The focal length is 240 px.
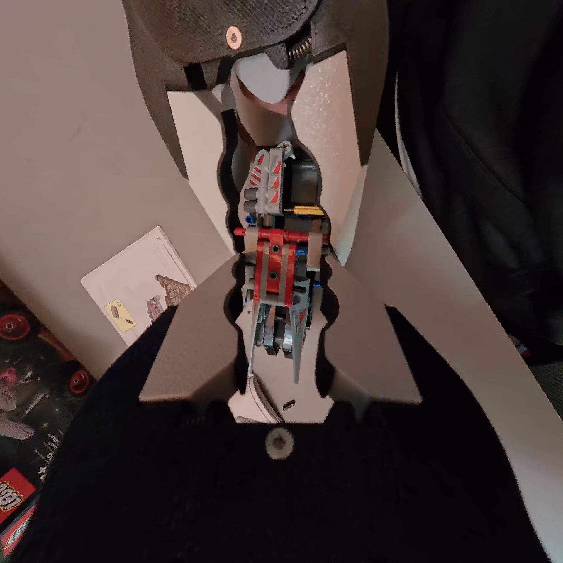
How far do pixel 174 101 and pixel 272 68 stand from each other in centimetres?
4.7

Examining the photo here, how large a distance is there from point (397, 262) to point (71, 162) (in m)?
0.338

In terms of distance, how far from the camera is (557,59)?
0.436ft

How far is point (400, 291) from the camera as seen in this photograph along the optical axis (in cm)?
22.6

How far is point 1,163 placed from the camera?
0.825 ft

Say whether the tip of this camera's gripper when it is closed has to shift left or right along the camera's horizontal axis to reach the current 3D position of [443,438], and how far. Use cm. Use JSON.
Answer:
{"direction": "right", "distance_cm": 3.7}

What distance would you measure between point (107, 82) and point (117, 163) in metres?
0.067

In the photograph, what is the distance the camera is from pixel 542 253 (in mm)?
197

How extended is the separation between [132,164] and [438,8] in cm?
28.6

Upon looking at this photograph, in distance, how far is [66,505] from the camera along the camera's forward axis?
45 millimetres

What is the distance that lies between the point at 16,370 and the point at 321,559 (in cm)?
37.4

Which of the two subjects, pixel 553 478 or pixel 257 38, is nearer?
pixel 257 38

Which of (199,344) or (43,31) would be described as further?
(43,31)

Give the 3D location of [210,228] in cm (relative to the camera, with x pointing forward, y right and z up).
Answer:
(23.8, -7.1, 5.3)

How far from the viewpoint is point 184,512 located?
4.1cm

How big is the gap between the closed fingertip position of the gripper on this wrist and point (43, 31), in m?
0.303

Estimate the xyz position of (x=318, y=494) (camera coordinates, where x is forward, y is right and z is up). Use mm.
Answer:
(43, 7, -39)

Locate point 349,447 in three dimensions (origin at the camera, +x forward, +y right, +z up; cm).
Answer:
(4.9, 1.4, -3.5)

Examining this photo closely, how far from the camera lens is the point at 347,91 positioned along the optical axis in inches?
3.57

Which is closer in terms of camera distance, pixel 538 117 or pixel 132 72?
pixel 538 117

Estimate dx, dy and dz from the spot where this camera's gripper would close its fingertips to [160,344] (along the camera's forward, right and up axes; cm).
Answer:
(-7.5, -4.0, -3.5)

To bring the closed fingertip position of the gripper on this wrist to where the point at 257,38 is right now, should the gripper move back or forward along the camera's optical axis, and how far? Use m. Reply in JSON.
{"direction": "back", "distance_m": 0.068}

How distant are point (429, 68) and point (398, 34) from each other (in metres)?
0.060

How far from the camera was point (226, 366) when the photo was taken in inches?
2.76

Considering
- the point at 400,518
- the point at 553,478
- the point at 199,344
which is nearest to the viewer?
the point at 400,518

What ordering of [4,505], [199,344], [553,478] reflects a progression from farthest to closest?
[553,478]
[4,505]
[199,344]

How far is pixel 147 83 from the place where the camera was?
0.350ft
